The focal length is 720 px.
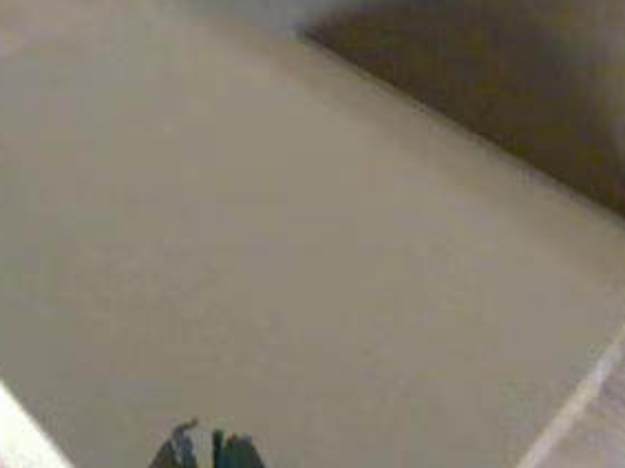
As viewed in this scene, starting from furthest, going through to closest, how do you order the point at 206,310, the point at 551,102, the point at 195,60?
the point at 551,102
the point at 195,60
the point at 206,310

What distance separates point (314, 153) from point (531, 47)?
0.116 meters

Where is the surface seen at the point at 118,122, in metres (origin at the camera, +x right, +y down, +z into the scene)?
(-0.065, -0.037, 0.231)

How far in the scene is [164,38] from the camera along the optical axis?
275 millimetres

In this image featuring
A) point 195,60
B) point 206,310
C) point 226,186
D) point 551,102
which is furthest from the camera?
point 551,102

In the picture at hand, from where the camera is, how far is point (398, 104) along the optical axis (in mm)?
314

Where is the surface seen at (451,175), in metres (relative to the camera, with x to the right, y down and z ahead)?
(0.046, -0.020, 0.253)

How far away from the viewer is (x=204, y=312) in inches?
7.30

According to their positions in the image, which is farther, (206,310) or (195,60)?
(195,60)

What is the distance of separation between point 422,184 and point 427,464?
0.334ft

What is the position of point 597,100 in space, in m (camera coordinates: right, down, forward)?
(0.108, -0.052, 0.293)

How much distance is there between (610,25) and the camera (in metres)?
0.287

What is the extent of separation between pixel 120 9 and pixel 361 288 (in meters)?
0.280

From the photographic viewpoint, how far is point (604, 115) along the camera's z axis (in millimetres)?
293

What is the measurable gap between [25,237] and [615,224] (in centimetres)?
22.2

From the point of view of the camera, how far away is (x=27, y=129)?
21.8 centimetres

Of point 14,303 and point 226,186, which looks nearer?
point 14,303

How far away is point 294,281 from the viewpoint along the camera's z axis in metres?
0.200

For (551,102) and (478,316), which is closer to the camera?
(478,316)

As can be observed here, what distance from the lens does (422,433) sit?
0.574ft

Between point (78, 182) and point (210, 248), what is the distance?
46 millimetres

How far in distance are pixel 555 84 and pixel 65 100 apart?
192 mm

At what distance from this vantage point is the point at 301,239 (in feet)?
0.696
